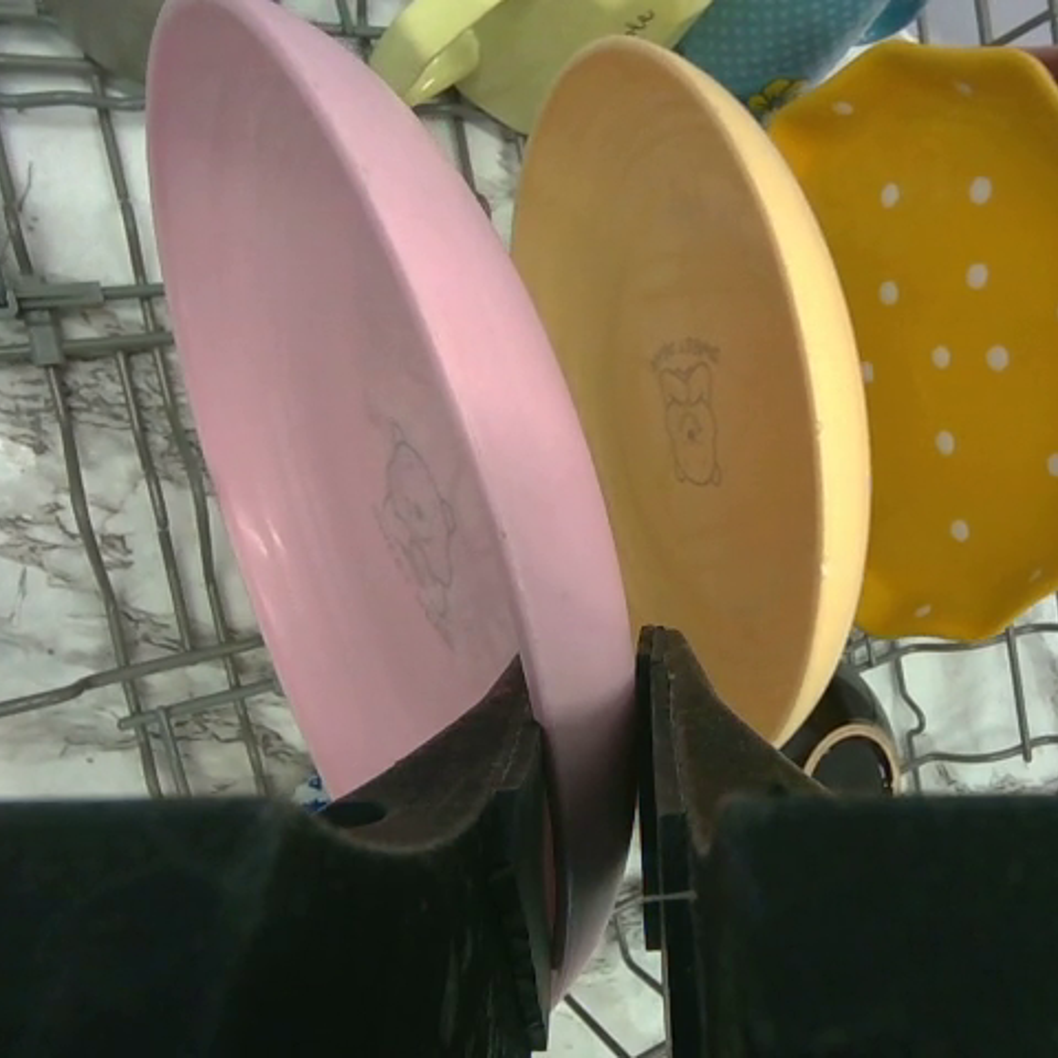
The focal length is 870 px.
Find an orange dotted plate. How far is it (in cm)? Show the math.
Location: (988, 230)
Opposite edges: (941, 49), (1040, 598)
Size in the image = sqrt((1040 - 941)^2 + (598 - 49)^2) = 558 px
Real size ≈ 16.7 cm
Depth = focal length * real size / size in the image = 870 * 16.7 / 558 = 26.0 cm
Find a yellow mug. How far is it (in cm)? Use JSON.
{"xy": [503, 49], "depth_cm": 28.4}
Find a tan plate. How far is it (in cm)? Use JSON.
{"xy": [671, 254], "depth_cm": 24.0}
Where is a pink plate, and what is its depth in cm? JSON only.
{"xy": [395, 450], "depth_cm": 19.3}
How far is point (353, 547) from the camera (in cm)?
23.4
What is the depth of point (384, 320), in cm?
17.3
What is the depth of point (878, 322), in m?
0.309
